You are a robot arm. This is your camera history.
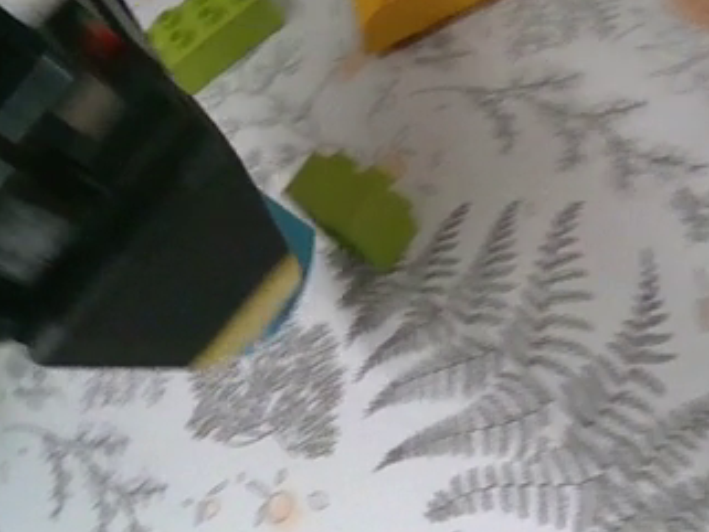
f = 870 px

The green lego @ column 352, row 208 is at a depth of twenty-seven centimetres.
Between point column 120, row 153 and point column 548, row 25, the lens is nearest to point column 120, row 153.
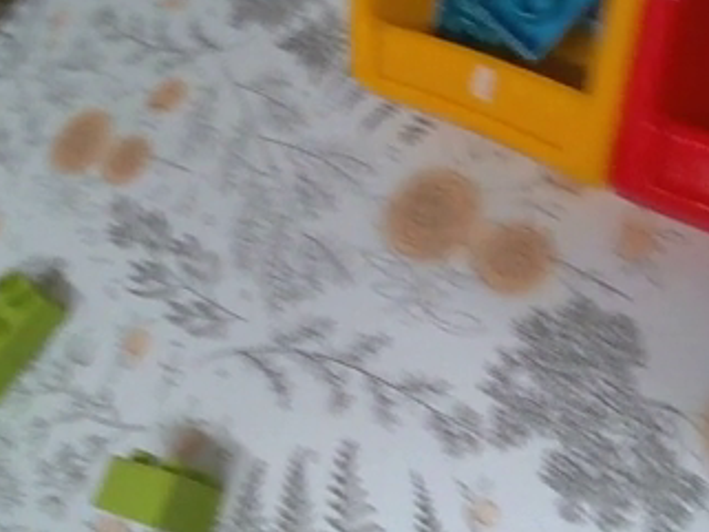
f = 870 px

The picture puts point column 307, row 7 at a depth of forty-two centimetres.
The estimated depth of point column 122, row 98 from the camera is forty-six centimetres.
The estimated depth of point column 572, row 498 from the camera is twenty-six centimetres.
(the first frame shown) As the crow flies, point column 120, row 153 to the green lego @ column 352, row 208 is eleven centimetres.
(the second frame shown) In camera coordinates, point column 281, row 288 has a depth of thirty-five centimetres.
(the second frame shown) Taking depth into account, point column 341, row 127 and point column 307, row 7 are eight centimetres apart.
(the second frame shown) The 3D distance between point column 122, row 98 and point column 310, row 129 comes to thirteen centimetres.
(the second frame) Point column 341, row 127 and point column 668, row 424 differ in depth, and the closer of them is point column 668, row 424.
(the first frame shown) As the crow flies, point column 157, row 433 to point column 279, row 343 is five centimetres.
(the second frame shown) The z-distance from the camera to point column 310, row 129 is thirty-eight centimetres.
